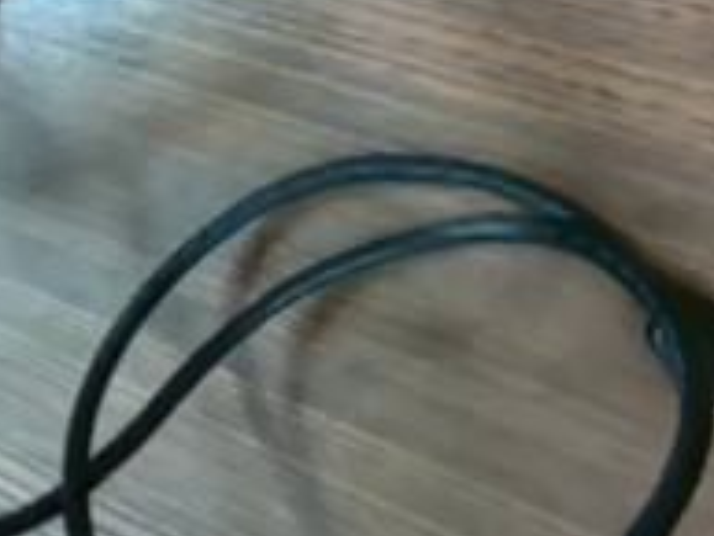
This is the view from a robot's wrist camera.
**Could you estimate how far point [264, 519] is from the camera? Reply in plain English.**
The z-distance from the camera to point [264, 519] is 29.9 centimetres.

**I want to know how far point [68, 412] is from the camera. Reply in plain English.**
Measured from the camera, point [68, 412] is 31.3 centimetres away.

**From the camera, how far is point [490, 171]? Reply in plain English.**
Point [490, 171] lies at roughly 28.2 centimetres from the camera.

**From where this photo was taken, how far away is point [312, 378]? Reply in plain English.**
In camera coordinates, point [312, 378] has a depth of 29.5 centimetres.

